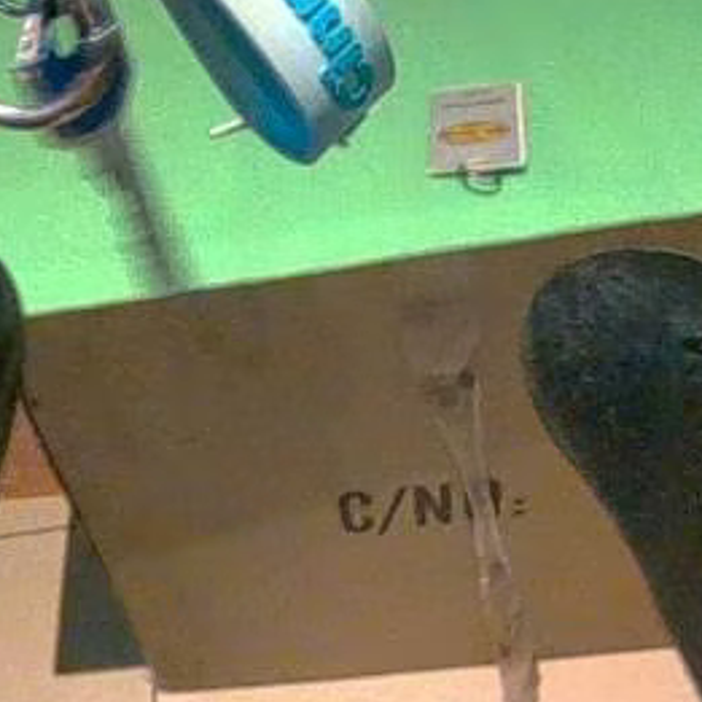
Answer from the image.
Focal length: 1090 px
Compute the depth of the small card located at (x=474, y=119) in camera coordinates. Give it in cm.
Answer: 59.5
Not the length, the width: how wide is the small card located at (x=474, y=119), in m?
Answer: 0.048
